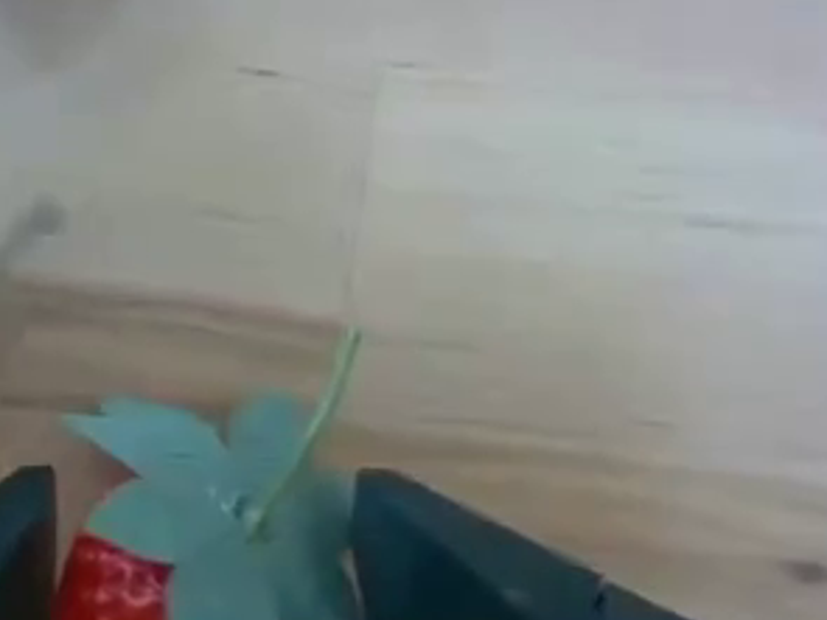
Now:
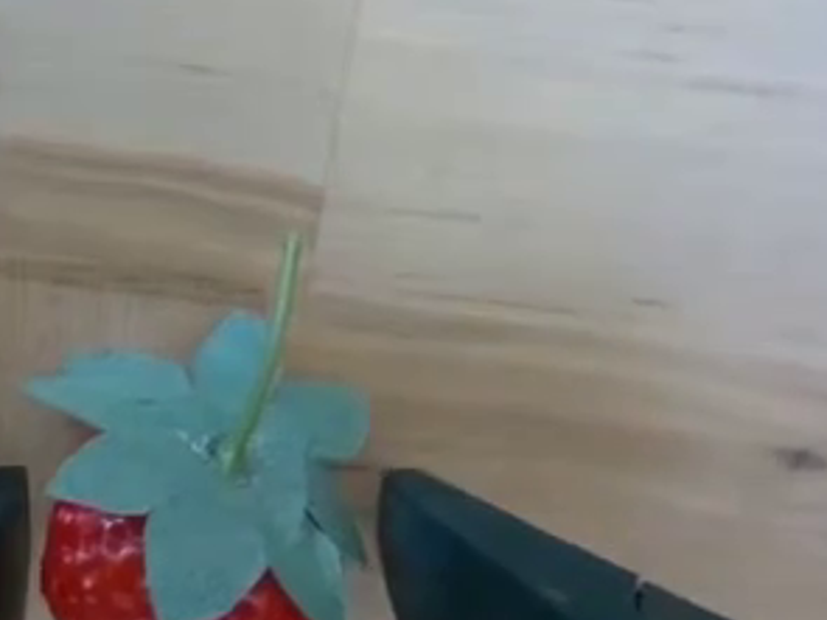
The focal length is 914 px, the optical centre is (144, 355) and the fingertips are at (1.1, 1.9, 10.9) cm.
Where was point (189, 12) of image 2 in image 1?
[215, 166]
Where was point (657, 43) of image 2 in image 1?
[648, 184]
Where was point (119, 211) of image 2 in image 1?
[153, 350]
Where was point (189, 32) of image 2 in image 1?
[215, 183]
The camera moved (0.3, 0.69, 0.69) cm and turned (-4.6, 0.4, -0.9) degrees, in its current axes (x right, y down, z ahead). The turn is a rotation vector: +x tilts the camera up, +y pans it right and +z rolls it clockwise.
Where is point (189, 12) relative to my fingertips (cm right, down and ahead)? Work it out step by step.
In image 1: (215, 166)
Lens distortion: small
Without the rotation = (215, 166) rotated by (4.6, -0.4, 0.9) degrees = (214, 89)
Parallax in y = 89 - 12 = 77 px
Pixels from centre = 89 - 355 = -266 px
Depth = (focal length * move down - pixels from centre * move ahead) / parallax = (914 * 0.69 - (-266) * 0.69) / 77 = (630.66 - (-183.54)) / 77 = 814.2 / 77 = 10.6 cm
Right of the camera = (x - centre x) * depth / focal length = (189 - 144) * 10.6 / 914 = 0.5 cm
Down from the camera = (y - centre y) * depth / focal length = (12 - 355) * 10.6 / 914 = -4.0 cm
Offset = (right, down, depth) - fingertips = (0.5, -4.0, 10.6) - (1.1, 1.9, 10.9) = (-0.6, -5.9, -0.3) cm
Between the fingers? no
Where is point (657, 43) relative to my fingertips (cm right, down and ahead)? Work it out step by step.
In image 1: (648, 184)
Lens distortion: small
Without the rotation = (648, 184) rotated by (4.6, -0.4, 0.9) degrees = (652, 116)
Parallax in y = 116 - 43 = 73 px
Pixels from centre = 116 - 355 = -239 px
Depth = (focal length * move down - pixels from centre * move ahead) / parallax = (914 * 0.69 - (-239) * 0.69) / 73 = (630.66 - (-164.91)) / 73 = 795.57 / 73 = 10.9 cm
Right of the camera = (x - centre x) * depth / focal length = (657 - 144) * 10.9 / 914 = 6.1 cm
Down from the camera = (y - centre y) * depth / focal length = (43 - 355) * 10.9 / 914 = -3.7 cm
Offset = (right, down, depth) - fingertips = (6.1, -3.7, 10.9) - (1.1, 1.9, 10.9) = (5.0, -5.6, 0.0) cm
Between the fingers? no
